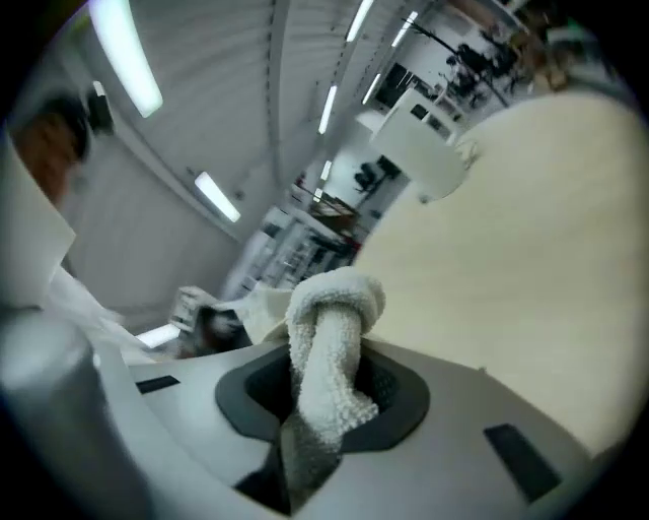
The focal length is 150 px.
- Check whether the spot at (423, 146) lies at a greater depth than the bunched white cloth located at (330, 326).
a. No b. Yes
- b
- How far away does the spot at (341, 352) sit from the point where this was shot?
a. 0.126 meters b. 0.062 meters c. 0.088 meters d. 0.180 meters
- b
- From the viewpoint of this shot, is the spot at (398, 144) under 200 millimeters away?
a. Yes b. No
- b
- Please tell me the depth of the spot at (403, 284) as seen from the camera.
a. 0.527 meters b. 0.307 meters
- b
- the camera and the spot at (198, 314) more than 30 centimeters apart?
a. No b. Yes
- a
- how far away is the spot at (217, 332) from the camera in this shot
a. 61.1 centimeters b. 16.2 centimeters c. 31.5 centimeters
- b
